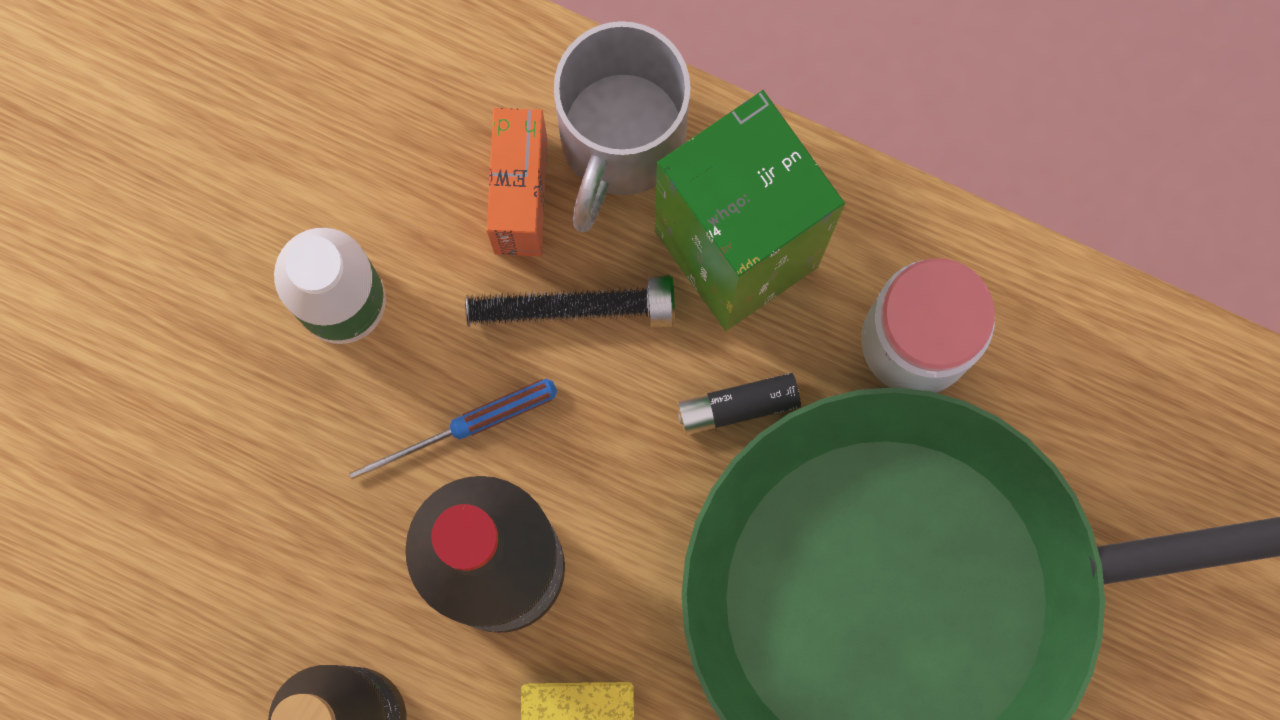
> Give me the depth of the bolt at (578, 305). Roughly is fine.
Roughly 1.4 m.
> Pixel (1031, 211) is how far from the camera? Roughly is fine.
Around 2.2 m.
> Need depth of pixel (1157, 537) from the camera. Roughly is fine.
1.4 m.
> Give the depth of the screwdriver at (478, 419) relative to the camera. Roughly is fine.
1.4 m, roughly.
